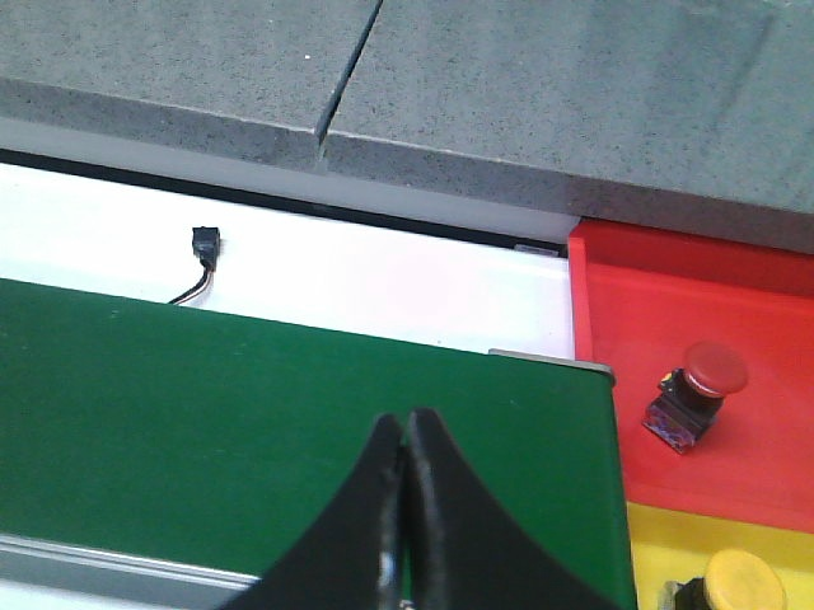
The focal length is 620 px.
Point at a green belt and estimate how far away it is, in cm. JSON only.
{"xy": [256, 407], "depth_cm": 34.8}
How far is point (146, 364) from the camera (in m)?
0.359
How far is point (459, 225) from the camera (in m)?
0.557
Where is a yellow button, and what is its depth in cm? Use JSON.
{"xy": [740, 586], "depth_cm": 29.7}
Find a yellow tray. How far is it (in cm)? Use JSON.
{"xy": [655, 559], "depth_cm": 37.6}
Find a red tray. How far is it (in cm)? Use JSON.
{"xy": [712, 306], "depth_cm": 52.6}
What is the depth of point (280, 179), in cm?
54.3
